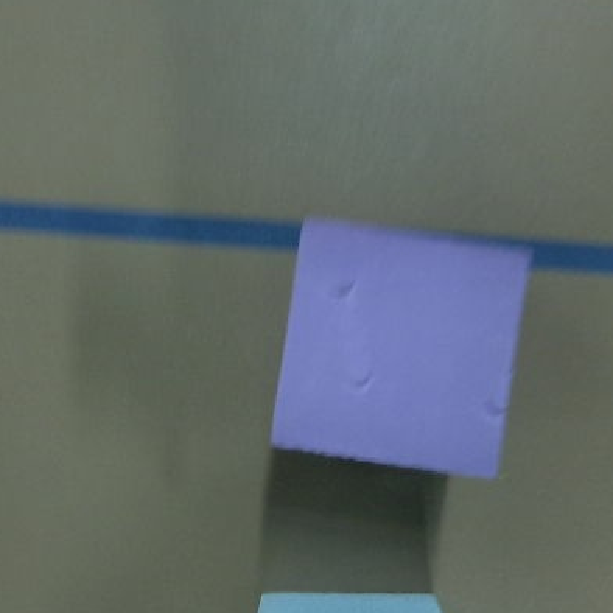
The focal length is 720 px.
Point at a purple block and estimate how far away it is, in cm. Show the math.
Location: (403, 322)
Edge pixels: (382, 463), (417, 234)
Size in pixels = sqrt((417 - 382)^2 + (463 - 234)^2) = 232 px
Real size ≈ 6.1 cm
Distance from the camera = focal length * real size / size in pixels = 720 * 6.1 / 232 = 18.9 cm
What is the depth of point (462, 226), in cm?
24.8
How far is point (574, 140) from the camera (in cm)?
24.7
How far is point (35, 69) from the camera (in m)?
0.253
